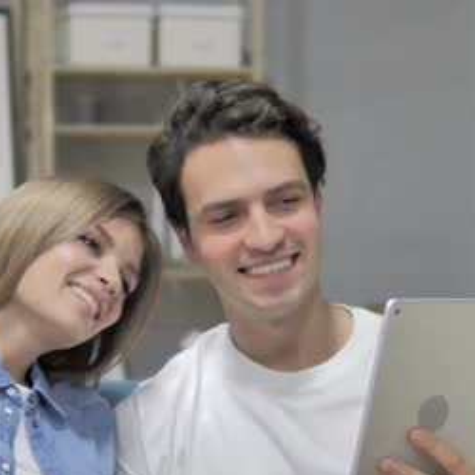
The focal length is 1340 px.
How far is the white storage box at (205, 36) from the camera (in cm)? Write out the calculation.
Opposite edges: (157, 36), (244, 36)
Actual span ≈ 30.0 cm
Span in pixels = 244 - 157 = 87 px
Distance from the camera = focal length * actual span / span in pixels = 1340 * 30.0 / 87 = 462.1 cm
